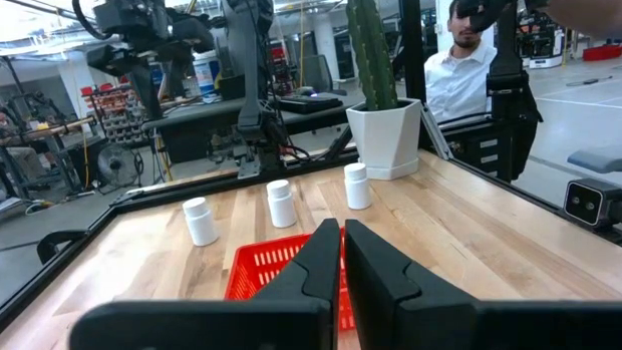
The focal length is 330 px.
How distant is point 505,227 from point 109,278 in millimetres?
559

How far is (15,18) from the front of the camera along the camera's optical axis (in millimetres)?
3394

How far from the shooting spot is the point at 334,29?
3527 millimetres

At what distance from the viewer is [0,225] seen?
9.558 ft

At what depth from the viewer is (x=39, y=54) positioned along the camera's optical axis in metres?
3.530

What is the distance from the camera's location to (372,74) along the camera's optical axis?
0.614 m

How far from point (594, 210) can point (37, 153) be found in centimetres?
445.1

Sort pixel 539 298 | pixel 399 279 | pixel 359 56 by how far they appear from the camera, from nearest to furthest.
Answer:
pixel 399 279, pixel 539 298, pixel 359 56

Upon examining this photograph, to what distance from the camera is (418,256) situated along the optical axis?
394 mm

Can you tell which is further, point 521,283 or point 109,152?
point 109,152

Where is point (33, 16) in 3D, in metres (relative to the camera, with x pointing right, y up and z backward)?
(-2.950, 1.685, -3.437)

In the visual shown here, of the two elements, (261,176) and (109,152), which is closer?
(261,176)

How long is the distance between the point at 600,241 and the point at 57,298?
27.35 inches

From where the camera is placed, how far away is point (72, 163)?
3329 mm

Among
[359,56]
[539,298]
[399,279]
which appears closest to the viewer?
[399,279]

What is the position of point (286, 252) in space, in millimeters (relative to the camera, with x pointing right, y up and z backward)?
(-27, -85, -357)

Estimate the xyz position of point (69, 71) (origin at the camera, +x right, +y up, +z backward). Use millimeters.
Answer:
(-2731, 1170, -3648)

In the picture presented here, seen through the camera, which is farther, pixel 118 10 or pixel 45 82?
pixel 45 82

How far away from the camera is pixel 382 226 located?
47.1cm

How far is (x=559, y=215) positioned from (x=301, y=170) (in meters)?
0.481

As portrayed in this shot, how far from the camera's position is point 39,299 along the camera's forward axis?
45.7 centimetres

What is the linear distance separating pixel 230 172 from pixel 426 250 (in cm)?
52.4
